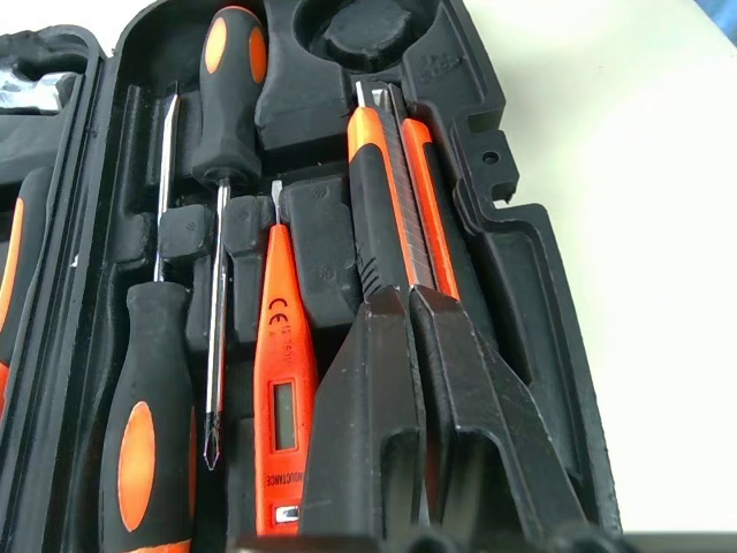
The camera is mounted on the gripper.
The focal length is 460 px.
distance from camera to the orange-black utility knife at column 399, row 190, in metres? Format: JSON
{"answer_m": 0.135}
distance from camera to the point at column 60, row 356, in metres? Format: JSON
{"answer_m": 0.135}
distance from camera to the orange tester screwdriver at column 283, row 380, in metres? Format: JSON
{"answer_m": 0.124}
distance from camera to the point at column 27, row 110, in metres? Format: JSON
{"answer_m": 0.198}
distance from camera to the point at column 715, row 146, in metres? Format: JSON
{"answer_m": 0.156}
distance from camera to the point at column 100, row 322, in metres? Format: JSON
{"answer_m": 0.141}
